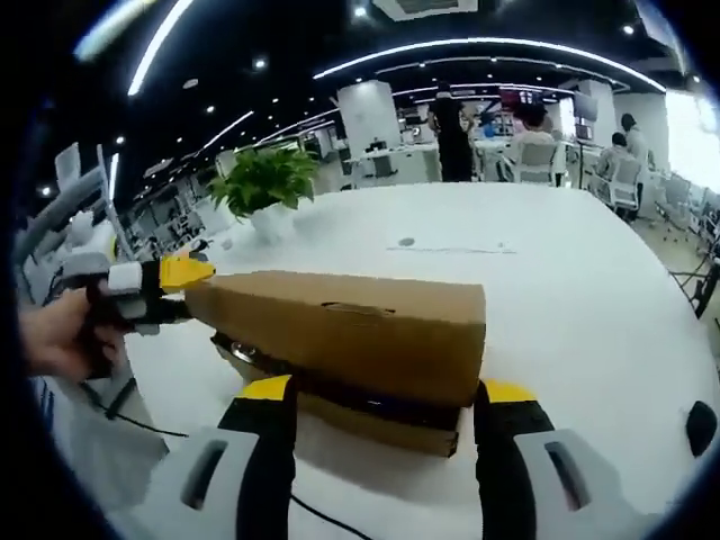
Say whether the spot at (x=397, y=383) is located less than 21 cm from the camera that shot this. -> yes
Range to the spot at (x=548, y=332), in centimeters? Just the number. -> 25.2
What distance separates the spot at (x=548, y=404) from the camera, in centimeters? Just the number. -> 17.6
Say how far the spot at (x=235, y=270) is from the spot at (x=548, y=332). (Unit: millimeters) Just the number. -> 757
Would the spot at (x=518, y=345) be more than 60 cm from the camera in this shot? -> no
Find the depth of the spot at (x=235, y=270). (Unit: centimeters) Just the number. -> 61.9
